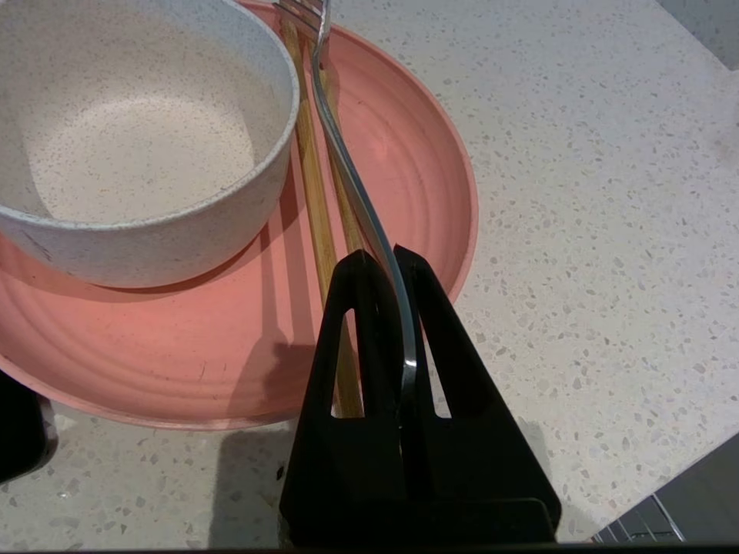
Checking: how far is the pink plate near 173,339 from my camera right now?
Options: 54.2 centimetres | 18.0 centimetres | 31.2 centimetres
=> 18.0 centimetres
Determine whether the spot at pixel 277,368 is positioned farther from the camera than the spot at pixel 681,388.
Options: Yes | No
=> No
Please determine whether the spot at pixel 178,291 is closer to the camera than the spot at pixel 630,325.
Options: Yes | No
=> Yes
Tell me if the spot at pixel 26,278 is farther away than the spot at pixel 555,206.
Options: No | Yes
=> No
